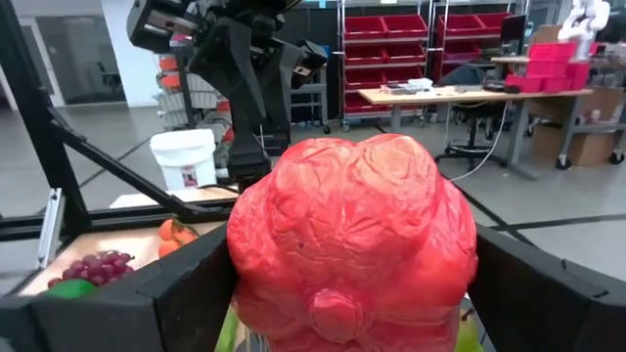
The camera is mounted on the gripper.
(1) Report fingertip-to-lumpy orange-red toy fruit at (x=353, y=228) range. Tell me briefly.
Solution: 3.6 cm from the fingertips.
